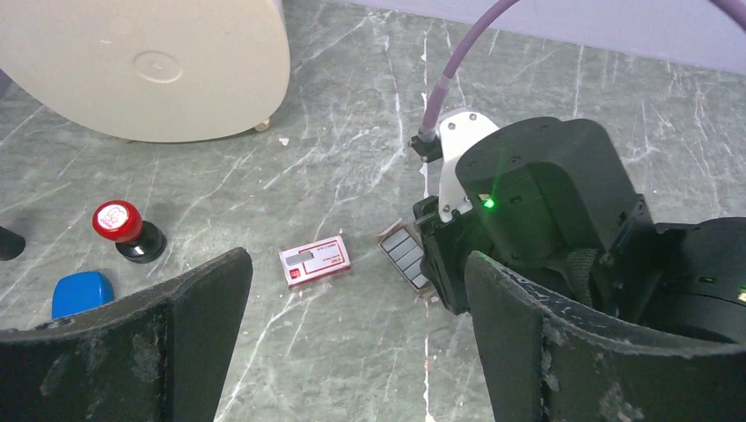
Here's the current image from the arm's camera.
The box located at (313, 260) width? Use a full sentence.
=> The physical width of the box located at (313, 260) comes out to 3.7 cm.
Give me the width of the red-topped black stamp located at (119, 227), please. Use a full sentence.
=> Measured across, the red-topped black stamp located at (119, 227) comes to 3.3 cm.
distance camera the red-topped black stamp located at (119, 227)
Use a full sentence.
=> The red-topped black stamp located at (119, 227) sits 32.2 cm from the camera.
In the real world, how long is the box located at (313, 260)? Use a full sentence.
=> From one end to the other, the box located at (313, 260) is roughly 6.6 cm.
